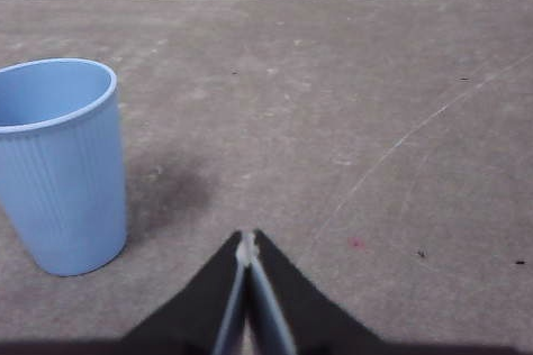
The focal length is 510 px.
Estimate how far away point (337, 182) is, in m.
0.353
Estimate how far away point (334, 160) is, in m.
0.376
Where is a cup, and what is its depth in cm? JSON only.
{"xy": [48, 167], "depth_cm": 24.3}
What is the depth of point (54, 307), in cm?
27.7
